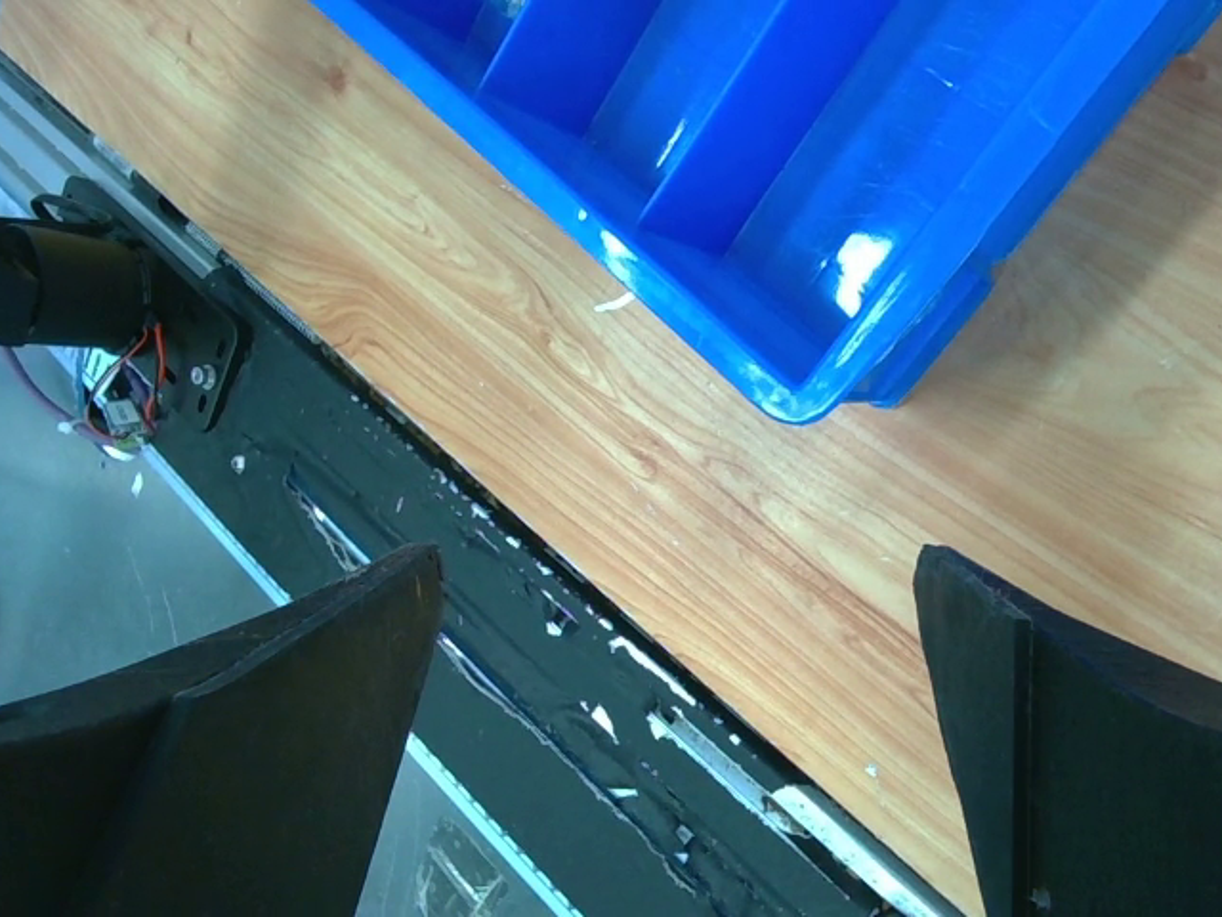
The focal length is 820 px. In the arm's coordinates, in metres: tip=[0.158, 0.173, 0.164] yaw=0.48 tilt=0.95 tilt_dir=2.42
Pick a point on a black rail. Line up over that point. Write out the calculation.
Black rail: pixel (537, 631)
Where the gripper would land: (891, 508)
Error right in the picture: about -0.158 m
Error up in the picture: about -0.059 m
Picture right, in the arm's axes = (cos(yaw), sin(yaw)) = (cos(0.48), sin(0.48)) = (0.887, 0.462)
Picture up, in the arm's axes = (-sin(yaw), cos(yaw)) = (-0.462, 0.887)
Move = error right * picture right + error up * picture up = -0.158 * (0.887, 0.462) + (-0.059) * (-0.462, 0.887) = (-0.113, -0.125) m
Target = tip + move = (0.158, 0.173) + (-0.113, -0.125) = (0.045, 0.048) m
Distance to move = sqrt((-0.113)^2 + (-0.125)^2) = 0.169 m
Lined up before moving (within 0.02 m)? 0.169 >= 0.02, so no
